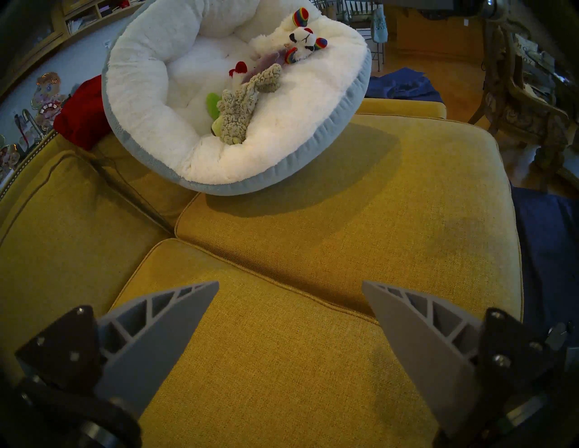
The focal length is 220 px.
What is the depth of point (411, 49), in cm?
304.9
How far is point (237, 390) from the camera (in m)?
0.242
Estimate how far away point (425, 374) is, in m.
0.063
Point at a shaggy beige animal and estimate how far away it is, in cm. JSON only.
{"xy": [244, 106], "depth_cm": 32.5}
